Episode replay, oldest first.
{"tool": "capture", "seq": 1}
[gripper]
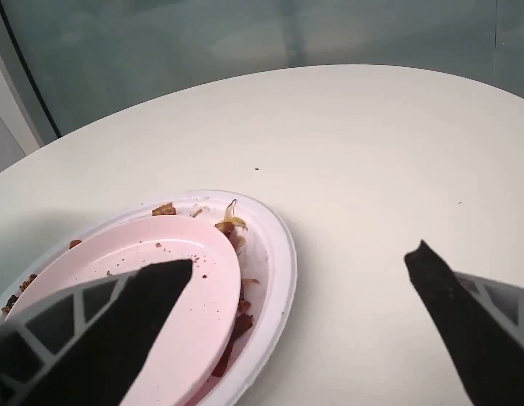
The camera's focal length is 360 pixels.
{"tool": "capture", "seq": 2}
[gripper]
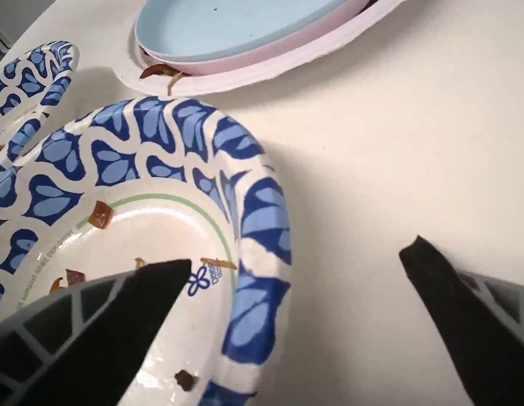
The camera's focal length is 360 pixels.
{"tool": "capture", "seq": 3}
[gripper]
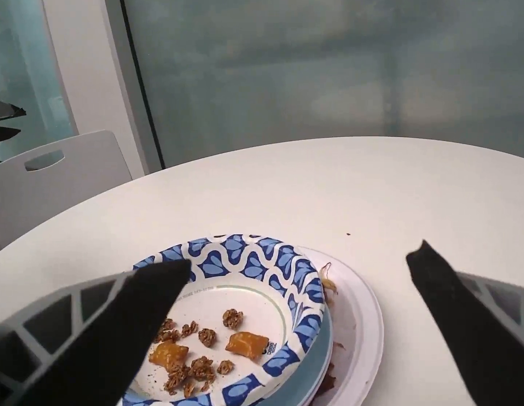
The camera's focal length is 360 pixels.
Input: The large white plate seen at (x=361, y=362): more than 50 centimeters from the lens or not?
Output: no
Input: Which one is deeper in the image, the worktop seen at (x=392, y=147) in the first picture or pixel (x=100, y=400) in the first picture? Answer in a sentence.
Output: Of pixel (x=100, y=400) in the first picture and the worktop seen at (x=392, y=147) in the first picture, the camera is farther from the worktop seen at (x=392, y=147) in the first picture.
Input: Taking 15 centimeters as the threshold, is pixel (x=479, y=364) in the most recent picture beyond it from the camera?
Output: no
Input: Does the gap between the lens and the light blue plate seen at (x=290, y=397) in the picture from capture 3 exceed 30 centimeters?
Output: no
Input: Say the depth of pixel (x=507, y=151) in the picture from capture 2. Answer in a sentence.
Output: Pixel (x=507, y=151) in the picture from capture 2 lies at roughly 12.4 centimeters from the camera.
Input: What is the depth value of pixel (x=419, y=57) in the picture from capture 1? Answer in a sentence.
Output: From where the picture was taken, pixel (x=419, y=57) in the picture from capture 1 is about 69.2 centimeters away.
